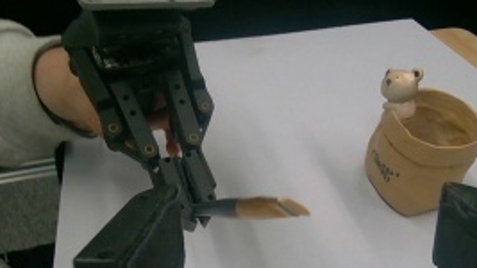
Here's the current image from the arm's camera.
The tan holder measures 74 millimeters across.
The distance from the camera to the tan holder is 275 millimeters.
